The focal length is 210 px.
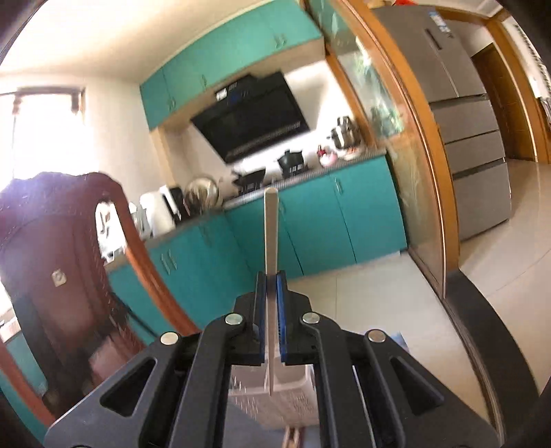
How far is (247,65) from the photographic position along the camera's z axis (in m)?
1.36

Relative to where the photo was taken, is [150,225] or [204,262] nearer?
[150,225]

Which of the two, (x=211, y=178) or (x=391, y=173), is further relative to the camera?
(x=211, y=178)

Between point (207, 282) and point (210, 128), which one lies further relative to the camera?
point (210, 128)

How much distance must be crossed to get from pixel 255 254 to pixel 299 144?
1072mm

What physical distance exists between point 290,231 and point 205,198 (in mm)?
729

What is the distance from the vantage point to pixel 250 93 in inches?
60.27

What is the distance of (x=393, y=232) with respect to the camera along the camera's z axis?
142.3 cm

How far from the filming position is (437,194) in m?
0.76

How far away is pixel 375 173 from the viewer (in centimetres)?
135.5

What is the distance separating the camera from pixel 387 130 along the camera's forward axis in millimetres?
1126

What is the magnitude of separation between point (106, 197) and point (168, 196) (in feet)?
2.77

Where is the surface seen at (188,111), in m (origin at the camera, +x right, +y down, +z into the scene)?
(-0.793, -1.077, 1.685)

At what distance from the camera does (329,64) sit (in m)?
1.57

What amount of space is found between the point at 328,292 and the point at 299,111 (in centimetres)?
150.3

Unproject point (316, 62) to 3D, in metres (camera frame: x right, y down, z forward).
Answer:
(0.437, -1.617, 1.611)

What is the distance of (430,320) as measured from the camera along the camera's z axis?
2.485ft
